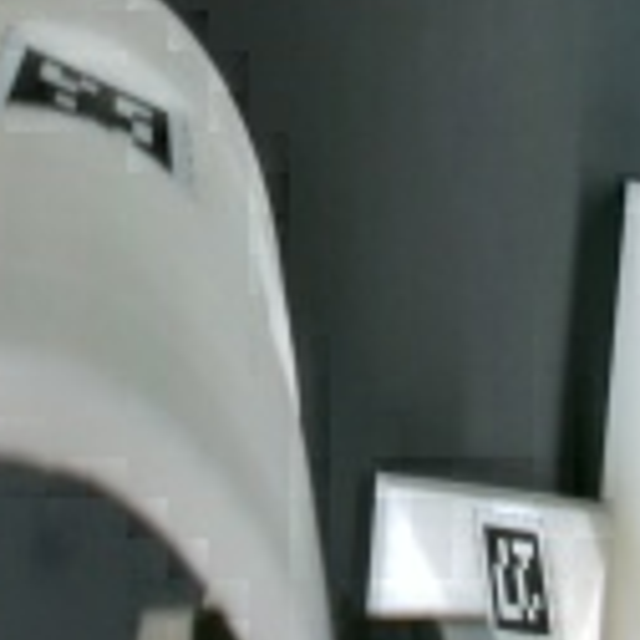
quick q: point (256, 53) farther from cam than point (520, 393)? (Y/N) N
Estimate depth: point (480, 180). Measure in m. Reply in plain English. The camera sees point (480, 180) at a depth of 0.277 m.
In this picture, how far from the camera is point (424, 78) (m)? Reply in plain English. Point (424, 78) lies at roughly 0.268 m from the camera.
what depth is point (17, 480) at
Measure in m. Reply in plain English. The distance from the camera to point (17, 480) is 0.239 m.
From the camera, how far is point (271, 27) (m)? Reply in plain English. In camera coordinates, point (271, 27) has a depth of 0.251 m.
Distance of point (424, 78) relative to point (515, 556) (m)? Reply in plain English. The segment joining point (515, 556) and point (424, 78) has a length of 0.094 m.
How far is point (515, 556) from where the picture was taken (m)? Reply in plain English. Point (515, 556) lies at roughly 0.274 m from the camera.
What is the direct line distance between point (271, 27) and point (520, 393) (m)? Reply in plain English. Going straight from point (271, 27) to point (520, 393) covers 0.114 m.
